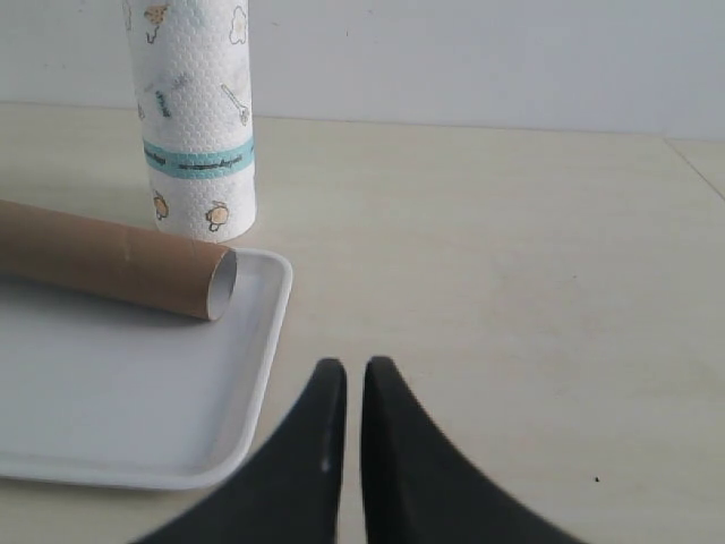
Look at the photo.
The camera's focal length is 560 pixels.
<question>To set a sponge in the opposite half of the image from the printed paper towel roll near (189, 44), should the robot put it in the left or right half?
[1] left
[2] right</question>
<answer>[2] right</answer>
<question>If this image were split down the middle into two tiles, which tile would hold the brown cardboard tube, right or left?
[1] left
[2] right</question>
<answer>[1] left</answer>
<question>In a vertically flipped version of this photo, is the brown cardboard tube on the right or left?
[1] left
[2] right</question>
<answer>[1] left</answer>
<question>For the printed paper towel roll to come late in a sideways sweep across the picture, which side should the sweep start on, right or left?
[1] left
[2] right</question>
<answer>[2] right</answer>
